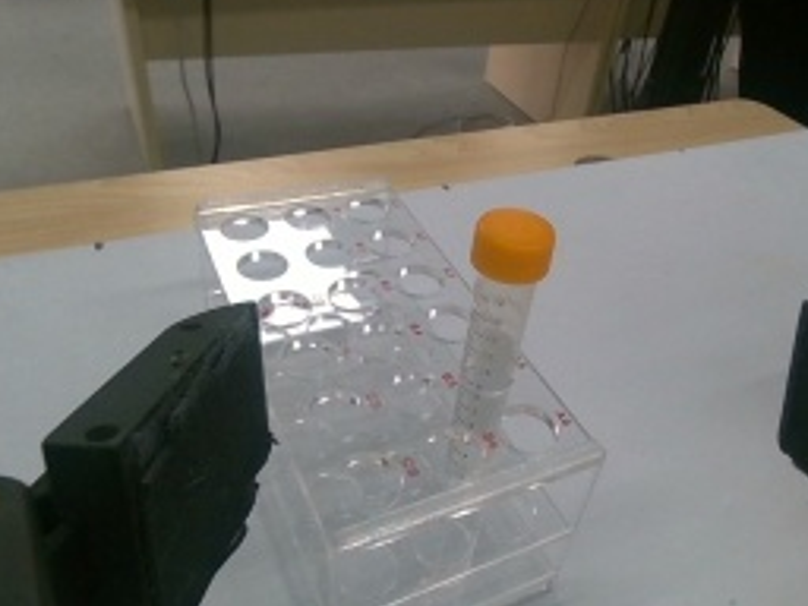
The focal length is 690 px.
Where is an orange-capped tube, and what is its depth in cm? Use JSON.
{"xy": [512, 231], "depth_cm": 17.4}
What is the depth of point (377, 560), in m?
0.18
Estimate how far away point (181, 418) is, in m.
0.07
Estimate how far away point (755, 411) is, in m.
0.31
